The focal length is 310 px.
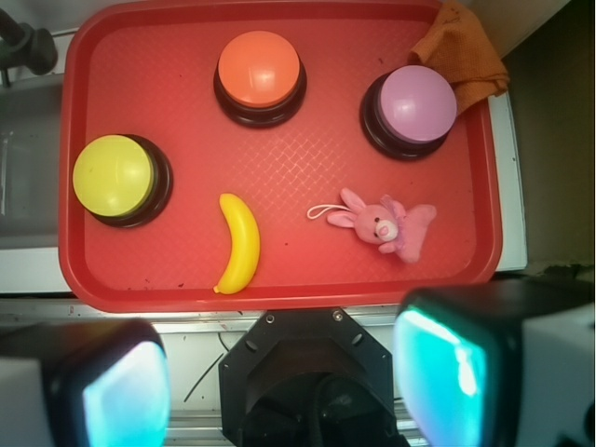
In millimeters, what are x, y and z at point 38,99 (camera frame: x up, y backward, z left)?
(134, -296, 254)

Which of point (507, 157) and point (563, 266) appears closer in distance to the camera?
point (563, 266)

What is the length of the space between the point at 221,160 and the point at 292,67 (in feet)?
0.344

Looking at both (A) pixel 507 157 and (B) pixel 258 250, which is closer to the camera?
(B) pixel 258 250

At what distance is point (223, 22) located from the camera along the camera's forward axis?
30.0cm

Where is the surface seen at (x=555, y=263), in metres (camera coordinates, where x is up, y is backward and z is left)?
(-0.034, -0.280, -0.268)

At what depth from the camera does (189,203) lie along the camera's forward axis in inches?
11.28

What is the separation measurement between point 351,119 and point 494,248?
18.2cm

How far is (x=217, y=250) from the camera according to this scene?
0.932 ft

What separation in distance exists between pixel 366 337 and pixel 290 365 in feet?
0.269

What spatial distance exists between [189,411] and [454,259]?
29.3 centimetres

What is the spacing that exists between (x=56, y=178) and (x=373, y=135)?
1.025 feet

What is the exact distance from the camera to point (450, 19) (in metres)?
0.263

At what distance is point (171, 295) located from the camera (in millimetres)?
275

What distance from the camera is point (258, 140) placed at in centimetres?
29.2

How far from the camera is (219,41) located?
0.979 ft

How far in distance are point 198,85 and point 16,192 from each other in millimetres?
215

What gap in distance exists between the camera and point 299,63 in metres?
0.268

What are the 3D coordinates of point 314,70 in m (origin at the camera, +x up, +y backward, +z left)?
(0.156, -0.299, -0.031)

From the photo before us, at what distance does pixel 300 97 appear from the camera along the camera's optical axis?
28.4 cm
